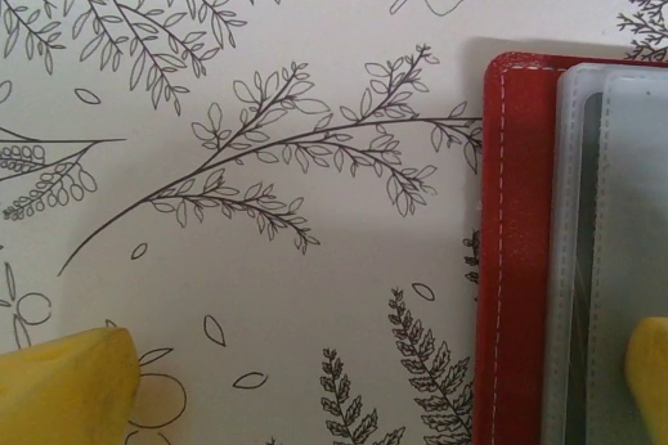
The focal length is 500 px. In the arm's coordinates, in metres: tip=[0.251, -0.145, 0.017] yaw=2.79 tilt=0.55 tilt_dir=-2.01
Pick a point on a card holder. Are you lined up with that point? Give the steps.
Card holder: at (512, 265)
Spot straight below the gripper: (382, 337)
Offset right in the image: about 0.025 m
Offset up in the image: about 0.014 m
Image right, in the arm's axes = (cos(yaw), sin(yaw)) = (cos(2.79), sin(2.79)) = (-0.939, 0.344)
Image up, in the arm's axes = (-sin(yaw), cos(yaw)) = (-0.344, -0.939)
Move = offset right * image right + offset up * image up = 0.025 * (-0.939, 0.344) + 0.014 * (-0.344, -0.939) = (-0.028, -0.005) m
Goal = tip + move = (0.251, -0.145) + (-0.028, -0.005) = (0.223, -0.150) m
Length of the move = sqrt((-0.028)^2 + (-0.005)^2) = 0.028 m
Lined up (within 0.02 m)? 0.028 >= 0.02, so no
